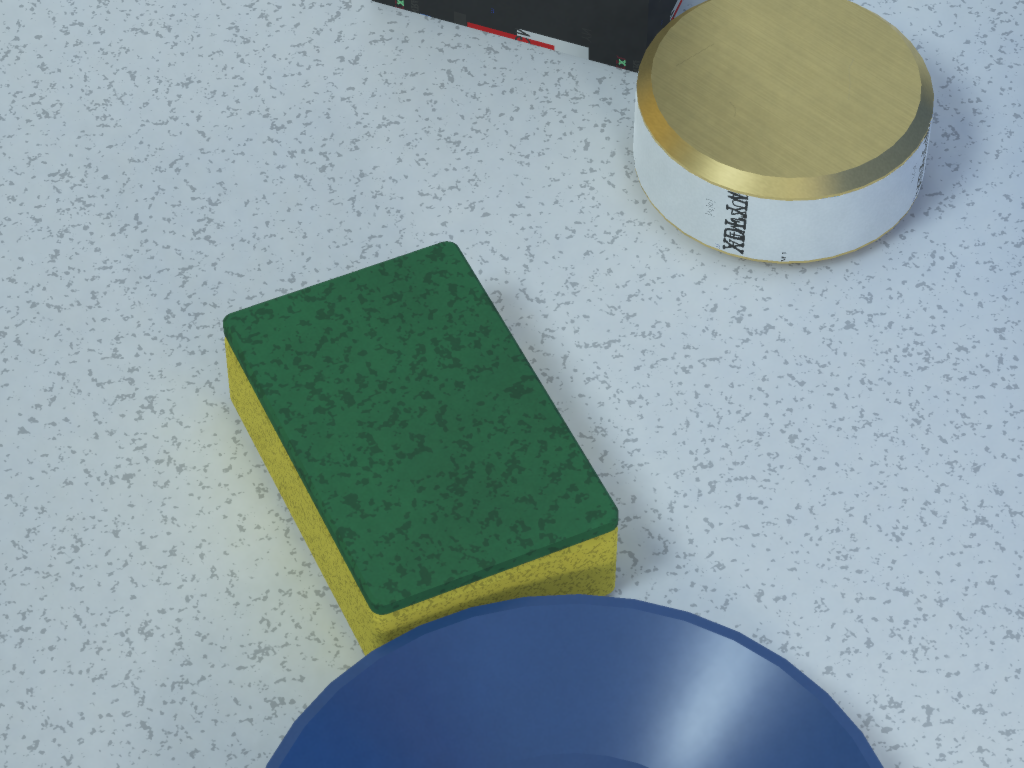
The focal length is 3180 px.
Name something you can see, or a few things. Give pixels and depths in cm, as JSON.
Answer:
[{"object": "sponge", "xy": [417, 446], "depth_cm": 82.1}]

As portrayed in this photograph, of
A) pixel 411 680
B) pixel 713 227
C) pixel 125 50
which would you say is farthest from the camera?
pixel 125 50

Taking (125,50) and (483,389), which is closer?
(483,389)

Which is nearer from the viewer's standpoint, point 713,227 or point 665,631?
point 665,631

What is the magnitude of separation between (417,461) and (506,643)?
5.4cm

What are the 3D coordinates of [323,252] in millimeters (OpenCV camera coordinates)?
(-54, -38, 910)

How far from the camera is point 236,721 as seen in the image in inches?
31.79

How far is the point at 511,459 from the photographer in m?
0.82

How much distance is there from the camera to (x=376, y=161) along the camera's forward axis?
934 mm

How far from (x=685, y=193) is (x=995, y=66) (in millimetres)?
123

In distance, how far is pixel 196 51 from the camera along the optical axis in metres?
0.96

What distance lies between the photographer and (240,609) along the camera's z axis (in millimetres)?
830

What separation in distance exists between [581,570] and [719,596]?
0.04 metres

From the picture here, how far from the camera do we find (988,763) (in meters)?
0.80

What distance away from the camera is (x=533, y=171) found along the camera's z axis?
93.1 centimetres

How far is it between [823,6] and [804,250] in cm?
7.7

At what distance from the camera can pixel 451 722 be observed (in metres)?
0.80

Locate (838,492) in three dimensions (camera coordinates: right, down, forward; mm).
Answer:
(88, 29, 856)
